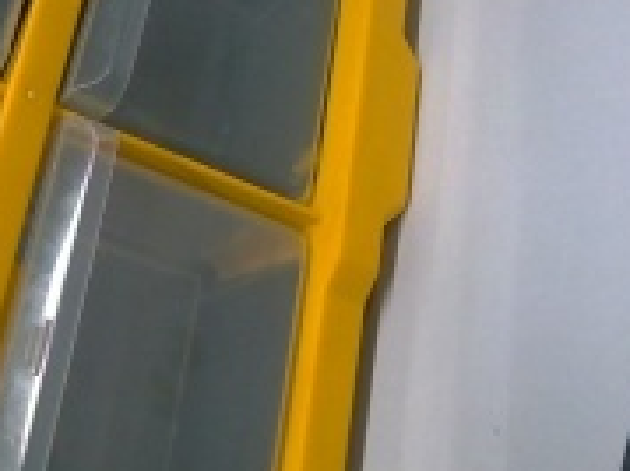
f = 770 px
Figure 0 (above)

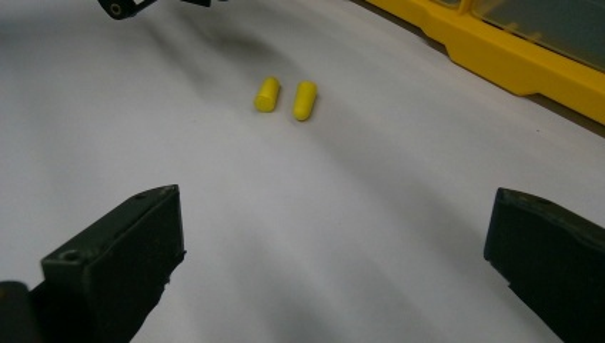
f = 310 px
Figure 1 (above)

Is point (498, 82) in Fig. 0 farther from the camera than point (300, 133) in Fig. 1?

Yes.

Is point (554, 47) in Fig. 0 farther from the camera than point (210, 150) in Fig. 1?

Yes.

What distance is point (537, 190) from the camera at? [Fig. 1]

About 6 in.

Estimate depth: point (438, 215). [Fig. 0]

About 9 in.

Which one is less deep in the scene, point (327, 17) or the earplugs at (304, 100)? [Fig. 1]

The earplugs at (304, 100).

